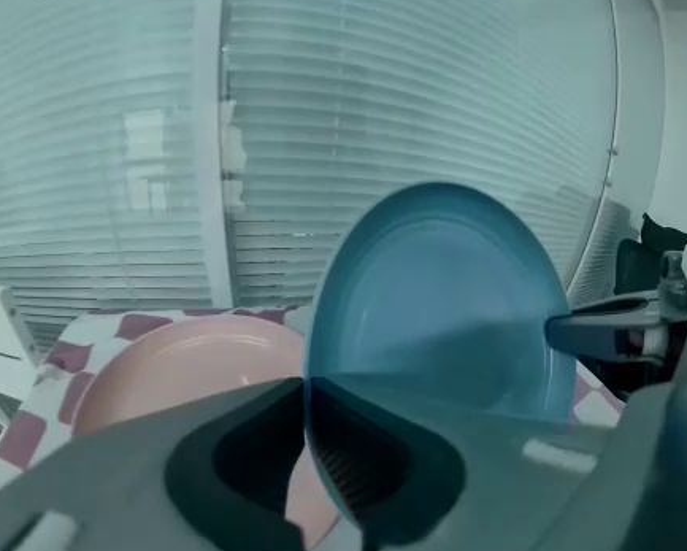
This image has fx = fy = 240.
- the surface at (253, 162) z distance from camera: 27.6cm
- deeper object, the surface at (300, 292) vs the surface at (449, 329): the surface at (300, 292)
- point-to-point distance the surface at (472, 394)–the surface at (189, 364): 26.9cm
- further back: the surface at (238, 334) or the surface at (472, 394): the surface at (238, 334)
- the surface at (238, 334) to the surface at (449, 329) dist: 21.9cm
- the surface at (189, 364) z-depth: 22.2cm
